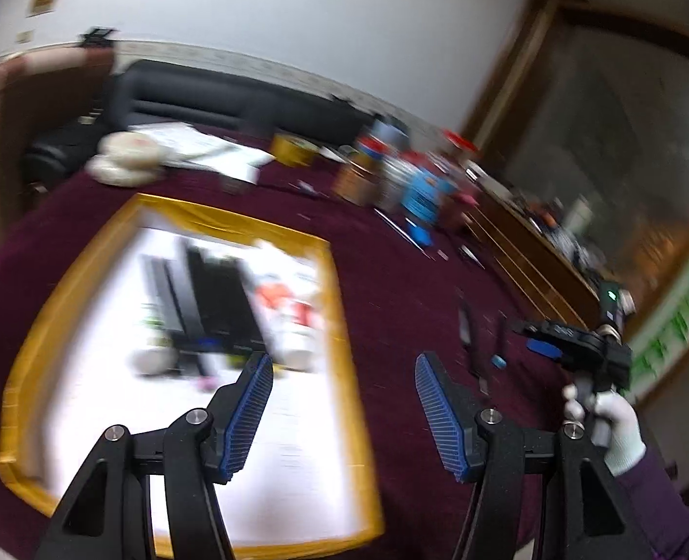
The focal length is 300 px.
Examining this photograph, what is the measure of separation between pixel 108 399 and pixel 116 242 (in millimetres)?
178

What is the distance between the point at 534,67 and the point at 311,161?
62.21 inches

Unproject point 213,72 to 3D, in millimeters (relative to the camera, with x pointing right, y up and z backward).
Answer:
(-720, 1143, -1244)

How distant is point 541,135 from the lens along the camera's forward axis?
4.282ft

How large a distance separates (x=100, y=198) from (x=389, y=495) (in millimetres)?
464

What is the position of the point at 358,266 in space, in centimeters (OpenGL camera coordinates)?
(2.0, 1.9, -43.8)

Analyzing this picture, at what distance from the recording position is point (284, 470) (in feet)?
0.568

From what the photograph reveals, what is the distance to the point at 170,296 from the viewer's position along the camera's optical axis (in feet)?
0.798

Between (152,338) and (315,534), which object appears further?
(152,338)

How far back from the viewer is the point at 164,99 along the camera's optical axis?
44.95 inches

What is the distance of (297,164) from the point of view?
2.287 feet

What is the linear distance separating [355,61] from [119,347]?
186.0 centimetres

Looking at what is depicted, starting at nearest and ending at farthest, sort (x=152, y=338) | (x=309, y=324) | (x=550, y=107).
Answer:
(x=152, y=338)
(x=309, y=324)
(x=550, y=107)

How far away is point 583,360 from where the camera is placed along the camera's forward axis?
25.1cm

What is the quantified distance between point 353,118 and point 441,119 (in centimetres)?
64.7

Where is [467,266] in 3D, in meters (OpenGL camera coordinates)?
(0.281, 0.030, -0.646)

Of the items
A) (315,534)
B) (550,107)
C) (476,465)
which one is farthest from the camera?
(550,107)

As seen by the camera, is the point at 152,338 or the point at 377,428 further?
the point at 377,428

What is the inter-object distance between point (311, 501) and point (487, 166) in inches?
74.45

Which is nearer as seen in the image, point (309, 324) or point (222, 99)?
point (309, 324)

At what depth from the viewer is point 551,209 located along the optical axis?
1.225 meters

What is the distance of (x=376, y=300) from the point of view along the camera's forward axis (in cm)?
38.8

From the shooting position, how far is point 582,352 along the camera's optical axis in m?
0.244
